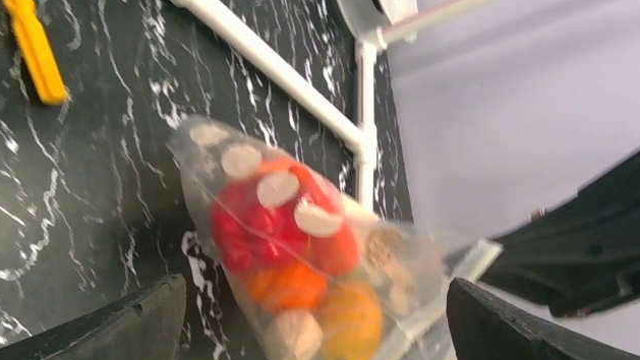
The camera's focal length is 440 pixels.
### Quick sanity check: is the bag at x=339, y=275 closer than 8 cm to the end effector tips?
No

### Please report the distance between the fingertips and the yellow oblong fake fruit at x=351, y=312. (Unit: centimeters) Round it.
12 cm

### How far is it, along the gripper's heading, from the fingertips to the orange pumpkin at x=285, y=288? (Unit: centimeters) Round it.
7 cm

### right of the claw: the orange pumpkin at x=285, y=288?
No

